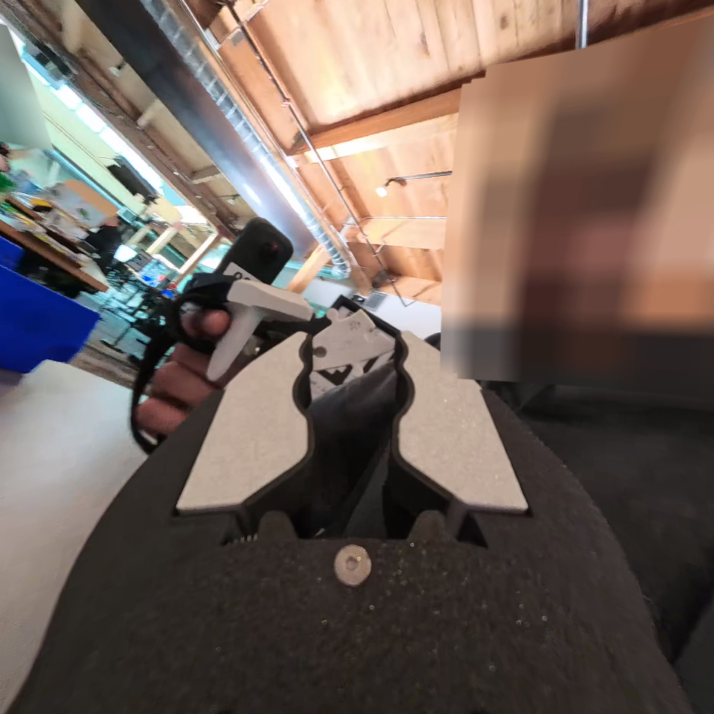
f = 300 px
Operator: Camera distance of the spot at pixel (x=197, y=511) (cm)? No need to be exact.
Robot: 6 cm
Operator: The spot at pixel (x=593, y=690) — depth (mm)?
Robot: 38 mm
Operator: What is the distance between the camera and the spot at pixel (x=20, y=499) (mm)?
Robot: 206 mm
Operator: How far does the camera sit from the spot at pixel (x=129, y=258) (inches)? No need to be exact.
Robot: 160 in
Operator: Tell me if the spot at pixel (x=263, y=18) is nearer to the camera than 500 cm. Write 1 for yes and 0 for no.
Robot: 1
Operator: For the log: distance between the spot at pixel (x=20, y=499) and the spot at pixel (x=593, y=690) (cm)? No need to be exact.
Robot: 32 cm
